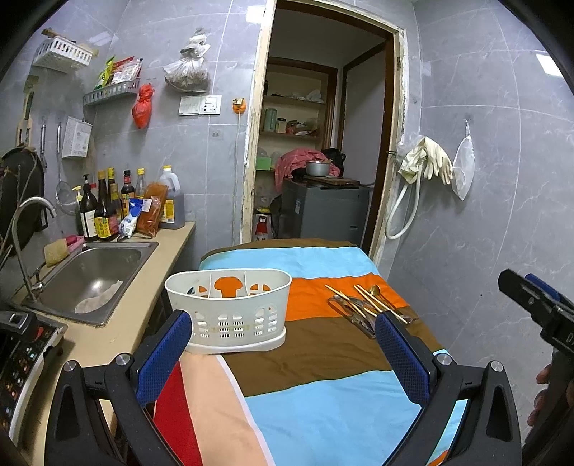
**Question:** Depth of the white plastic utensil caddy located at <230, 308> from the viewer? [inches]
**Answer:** Its depth is about 11.4 in.

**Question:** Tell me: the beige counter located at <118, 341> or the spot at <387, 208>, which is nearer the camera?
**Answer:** The beige counter located at <118, 341>, by the look of it.

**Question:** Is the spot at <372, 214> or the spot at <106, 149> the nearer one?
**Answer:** Should be the spot at <106, 149>.

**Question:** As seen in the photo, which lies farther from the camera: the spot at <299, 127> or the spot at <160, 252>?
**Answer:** The spot at <299, 127> is the farther one.

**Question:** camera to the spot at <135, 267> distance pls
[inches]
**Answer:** It's roughly 20.6 in from the lens.

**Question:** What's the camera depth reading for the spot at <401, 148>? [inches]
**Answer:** It's roughly 34.1 in from the lens.

